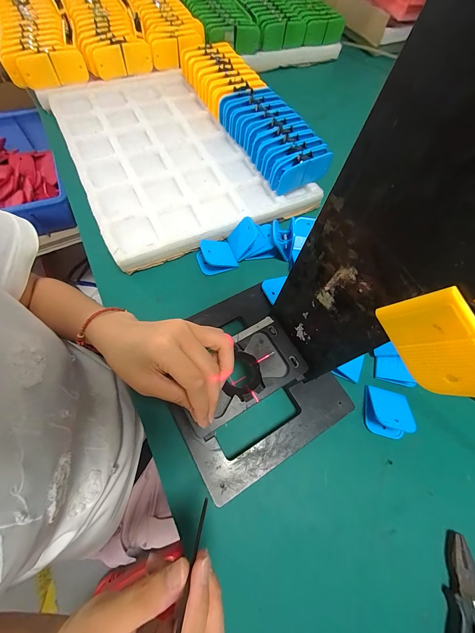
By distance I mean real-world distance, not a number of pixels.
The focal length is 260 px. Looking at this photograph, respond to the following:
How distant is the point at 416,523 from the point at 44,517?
1.224ft

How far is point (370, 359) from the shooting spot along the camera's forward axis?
35.6 cm

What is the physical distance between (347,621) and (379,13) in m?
1.213

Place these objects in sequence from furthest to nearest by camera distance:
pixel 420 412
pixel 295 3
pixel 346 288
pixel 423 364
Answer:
pixel 295 3 > pixel 420 412 > pixel 346 288 > pixel 423 364

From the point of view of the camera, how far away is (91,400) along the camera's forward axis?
14.44 inches

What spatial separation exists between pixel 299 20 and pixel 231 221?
629mm

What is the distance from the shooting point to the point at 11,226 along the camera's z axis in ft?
0.901

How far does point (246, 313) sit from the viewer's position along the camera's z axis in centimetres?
34.6

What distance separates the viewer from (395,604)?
0.251m

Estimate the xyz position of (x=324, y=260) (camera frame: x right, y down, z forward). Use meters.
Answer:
(0.062, -0.040, 0.183)

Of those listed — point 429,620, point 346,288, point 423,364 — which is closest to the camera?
point 423,364

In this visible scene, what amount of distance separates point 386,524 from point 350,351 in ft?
0.723

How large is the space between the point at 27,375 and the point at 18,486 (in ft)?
0.291

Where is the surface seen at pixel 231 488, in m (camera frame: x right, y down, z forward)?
(-0.006, 0.175, 0.264)

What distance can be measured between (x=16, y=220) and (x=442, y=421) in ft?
1.831

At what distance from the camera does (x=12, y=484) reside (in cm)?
20.7

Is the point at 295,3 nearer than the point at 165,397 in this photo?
No

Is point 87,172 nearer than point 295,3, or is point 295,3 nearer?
point 87,172

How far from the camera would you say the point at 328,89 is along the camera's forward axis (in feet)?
2.221

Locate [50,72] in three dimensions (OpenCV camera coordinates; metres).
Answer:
(-0.342, -0.448, 0.475)

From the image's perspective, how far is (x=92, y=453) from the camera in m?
0.338

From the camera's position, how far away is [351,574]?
0.257 meters

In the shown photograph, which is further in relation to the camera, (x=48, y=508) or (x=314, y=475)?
(x=314, y=475)
